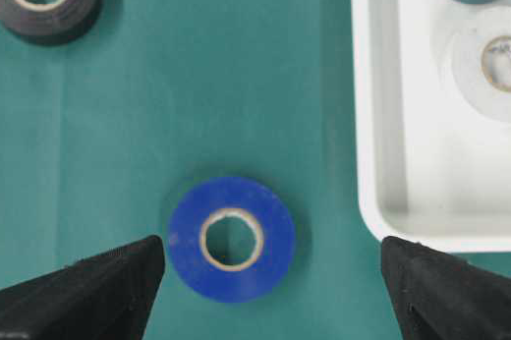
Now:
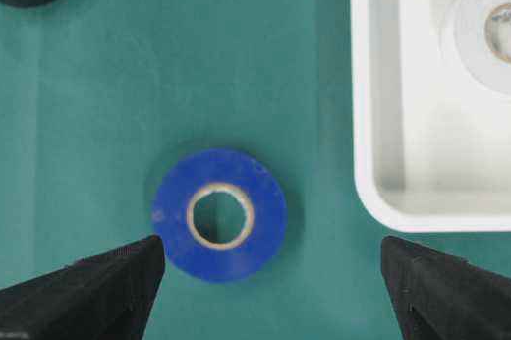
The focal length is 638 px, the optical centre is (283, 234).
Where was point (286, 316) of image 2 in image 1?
[295, 336]
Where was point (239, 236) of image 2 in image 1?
[249, 258]
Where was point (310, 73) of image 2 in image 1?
[315, 104]
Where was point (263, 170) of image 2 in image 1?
[272, 196]
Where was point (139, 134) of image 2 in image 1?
[155, 163]
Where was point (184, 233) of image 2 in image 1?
[197, 256]
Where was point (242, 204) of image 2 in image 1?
[252, 228]
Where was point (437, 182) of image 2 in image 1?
[439, 206]
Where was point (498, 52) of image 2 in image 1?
[495, 82]
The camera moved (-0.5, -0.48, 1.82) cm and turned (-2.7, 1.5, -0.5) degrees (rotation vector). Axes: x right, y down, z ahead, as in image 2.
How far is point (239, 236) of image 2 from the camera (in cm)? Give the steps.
Same point in image 1: (249, 258)
Lens distortion: small
Corrected for the turn = (249, 258) rotated by (2.7, -1.5, 0.5) degrees = (232, 228)
Disparity in y = 228 − 236 = -8 px, too small to triangulate
Estimated depth ≈ 35.9 cm
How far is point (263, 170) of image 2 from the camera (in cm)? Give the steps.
Same point in image 1: (272, 196)
Lens distortion: small
Corrected for the turn = (272, 196) rotated by (2.7, -1.5, 0.5) degrees = (256, 166)
Disparity in x = 256 − 263 = -7 px, too small to triangulate
Estimated depth ≈ 35.9 cm
